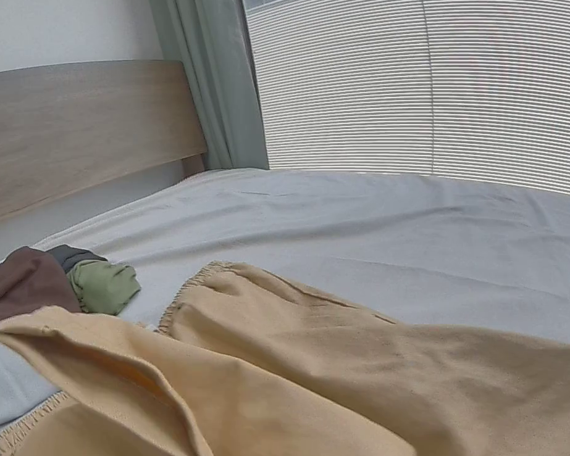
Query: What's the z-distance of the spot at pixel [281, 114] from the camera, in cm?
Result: 123 cm
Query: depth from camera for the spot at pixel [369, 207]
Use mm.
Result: 668 mm
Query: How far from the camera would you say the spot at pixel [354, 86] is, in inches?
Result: 43 in
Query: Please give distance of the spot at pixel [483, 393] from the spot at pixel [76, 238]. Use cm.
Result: 75 cm
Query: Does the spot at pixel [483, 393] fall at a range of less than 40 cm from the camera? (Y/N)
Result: Y
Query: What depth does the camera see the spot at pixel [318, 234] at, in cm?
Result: 53 cm
